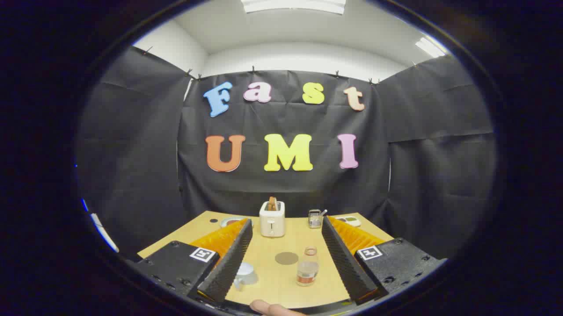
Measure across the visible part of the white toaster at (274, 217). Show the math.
Actual size ≈ 11.6 cm
Edges: (259, 217), (285, 217)
Size in the image = 285 - 259 = 26 px
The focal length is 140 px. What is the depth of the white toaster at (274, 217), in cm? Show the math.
Depth = focal length × actual size / size in the image = 140 × 11.6 / 26 = 62.5 cm
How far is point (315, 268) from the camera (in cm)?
26.2
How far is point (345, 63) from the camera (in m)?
1.110
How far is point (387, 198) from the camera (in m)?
1.058
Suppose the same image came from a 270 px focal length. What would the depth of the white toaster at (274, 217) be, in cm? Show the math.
Depth = focal length × actual size / size in the image = 270 × 11.6 / 26 = 120.5 cm
